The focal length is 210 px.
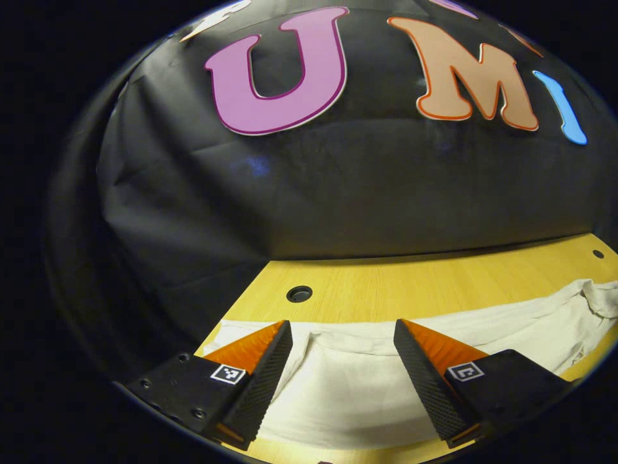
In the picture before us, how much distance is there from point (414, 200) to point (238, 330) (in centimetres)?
39.9

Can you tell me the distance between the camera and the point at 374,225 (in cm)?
35.8

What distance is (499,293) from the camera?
0.740 feet

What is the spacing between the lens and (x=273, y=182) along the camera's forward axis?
36.2 cm

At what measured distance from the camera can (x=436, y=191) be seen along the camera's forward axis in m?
0.291

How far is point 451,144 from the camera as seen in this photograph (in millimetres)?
241

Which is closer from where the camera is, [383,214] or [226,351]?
[226,351]

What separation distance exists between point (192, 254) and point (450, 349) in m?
0.529

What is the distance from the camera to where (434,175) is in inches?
10.96

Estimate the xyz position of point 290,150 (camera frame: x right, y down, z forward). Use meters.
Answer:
(-0.035, -0.154, 0.321)

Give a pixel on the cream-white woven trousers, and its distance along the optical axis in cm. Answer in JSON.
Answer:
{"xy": [347, 391], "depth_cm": 17.1}

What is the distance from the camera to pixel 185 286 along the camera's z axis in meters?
0.477

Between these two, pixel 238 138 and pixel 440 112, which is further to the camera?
pixel 238 138

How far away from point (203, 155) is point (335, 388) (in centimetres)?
49.3

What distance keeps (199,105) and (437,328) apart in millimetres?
609

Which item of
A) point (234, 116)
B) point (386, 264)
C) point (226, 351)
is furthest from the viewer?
point (386, 264)

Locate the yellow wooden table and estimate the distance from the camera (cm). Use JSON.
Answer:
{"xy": [421, 283], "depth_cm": 32.1}

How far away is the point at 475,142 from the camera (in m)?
0.223

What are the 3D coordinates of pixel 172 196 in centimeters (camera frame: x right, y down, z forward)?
(-32.5, -9.4, 40.2)
